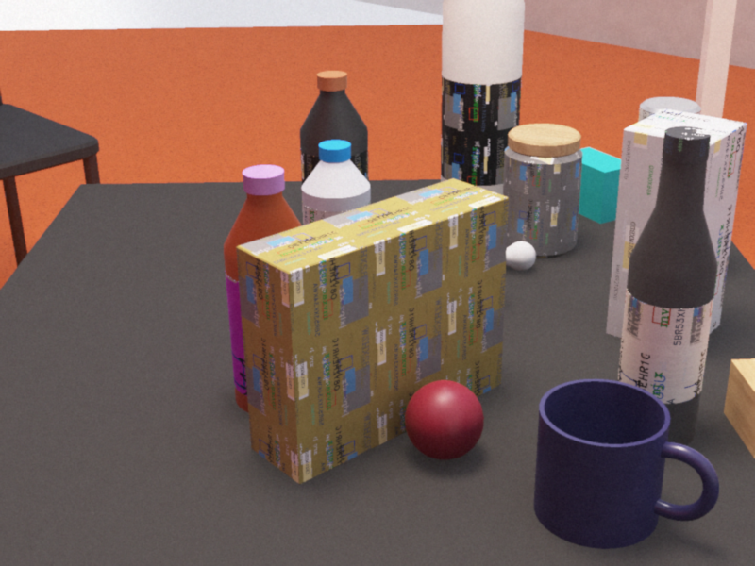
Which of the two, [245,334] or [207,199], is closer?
[245,334]

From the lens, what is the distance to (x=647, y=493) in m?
0.664

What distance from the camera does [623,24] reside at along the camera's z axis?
4787mm

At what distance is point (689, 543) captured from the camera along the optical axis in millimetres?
675

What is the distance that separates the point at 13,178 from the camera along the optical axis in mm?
2350

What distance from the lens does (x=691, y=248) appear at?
0.712m

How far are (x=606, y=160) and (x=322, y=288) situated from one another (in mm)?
591

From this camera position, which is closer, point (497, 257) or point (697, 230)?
point (697, 230)

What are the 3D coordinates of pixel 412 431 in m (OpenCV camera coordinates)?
(0.025, 0.105, 0.745)

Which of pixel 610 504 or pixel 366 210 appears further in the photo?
pixel 366 210

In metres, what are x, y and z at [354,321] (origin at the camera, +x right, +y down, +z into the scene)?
(-0.016, 0.026, 0.723)

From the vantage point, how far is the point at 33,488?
0.740 metres

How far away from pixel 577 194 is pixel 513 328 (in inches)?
7.81

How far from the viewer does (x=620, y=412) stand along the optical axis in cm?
71.6

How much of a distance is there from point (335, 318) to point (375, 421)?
0.331ft

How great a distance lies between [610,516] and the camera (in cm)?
66.1

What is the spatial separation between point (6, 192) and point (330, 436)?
1824 mm

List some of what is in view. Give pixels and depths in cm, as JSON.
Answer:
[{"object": "box", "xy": [369, 320], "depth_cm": 73.3}, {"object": "mug", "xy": [609, 476], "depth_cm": 64.9}]
